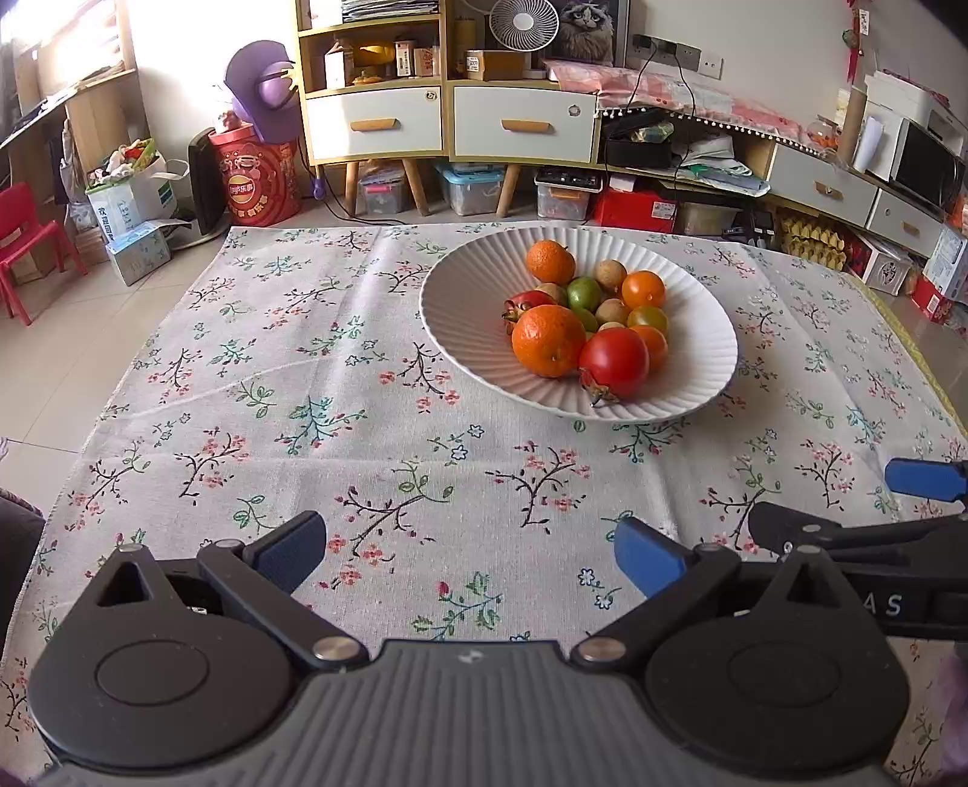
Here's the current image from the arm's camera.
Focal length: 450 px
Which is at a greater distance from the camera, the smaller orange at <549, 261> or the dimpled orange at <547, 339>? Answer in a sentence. Of the smaller orange at <549, 261> and the dimpled orange at <547, 339>, the one with the larger depth is the smaller orange.
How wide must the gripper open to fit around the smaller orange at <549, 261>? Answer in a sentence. A grasp on the smaller orange at <549, 261> requires a jaw opening of about 1.5 inches.
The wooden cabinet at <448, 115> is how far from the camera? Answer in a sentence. The estimated depth of the wooden cabinet at <448, 115> from the camera is 37.7 inches.
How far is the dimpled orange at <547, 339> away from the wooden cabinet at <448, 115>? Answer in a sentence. The distance from the dimpled orange at <547, 339> to the wooden cabinet at <448, 115> is 40.2 inches.
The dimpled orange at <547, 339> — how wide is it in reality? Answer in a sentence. The dimpled orange at <547, 339> is approximately 1.6 inches in width.
